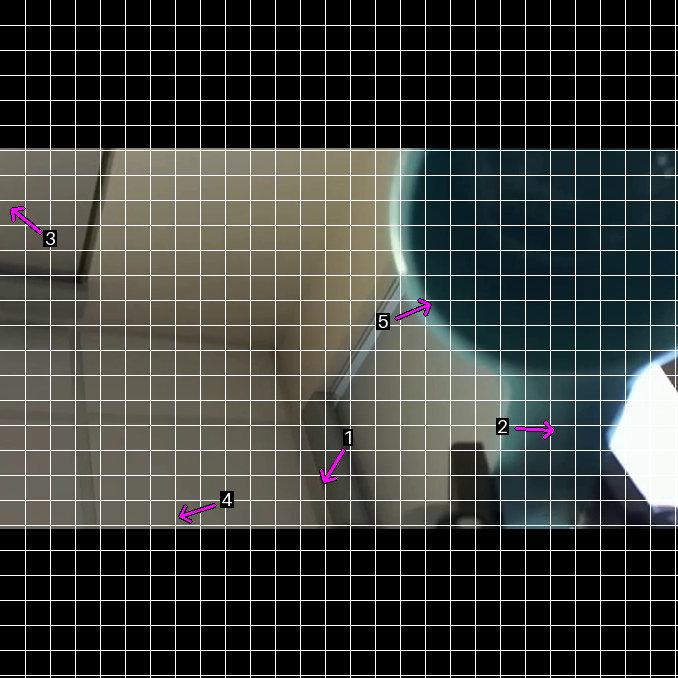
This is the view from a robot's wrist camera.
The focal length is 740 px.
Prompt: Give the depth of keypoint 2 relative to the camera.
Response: 0.14 metres

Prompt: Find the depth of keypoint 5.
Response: 0.12 metres

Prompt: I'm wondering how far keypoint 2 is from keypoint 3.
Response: 1.51 metres

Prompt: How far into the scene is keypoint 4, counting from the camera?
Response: 1.49 metres

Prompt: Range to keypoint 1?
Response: 1.61 metres

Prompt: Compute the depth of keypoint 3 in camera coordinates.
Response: 1.48 metres

